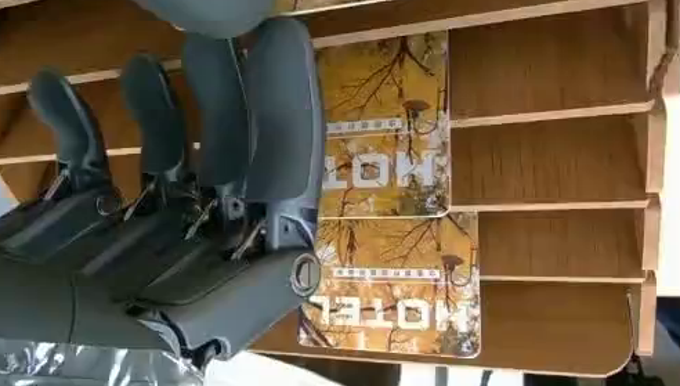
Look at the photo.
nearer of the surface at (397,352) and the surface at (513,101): the surface at (513,101)
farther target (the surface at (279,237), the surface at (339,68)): the surface at (339,68)
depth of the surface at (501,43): 155 millimeters
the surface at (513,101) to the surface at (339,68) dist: 44 millimeters
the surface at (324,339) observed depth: 186 millimeters
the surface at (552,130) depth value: 167 millimeters
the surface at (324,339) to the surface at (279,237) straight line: 68 millimeters
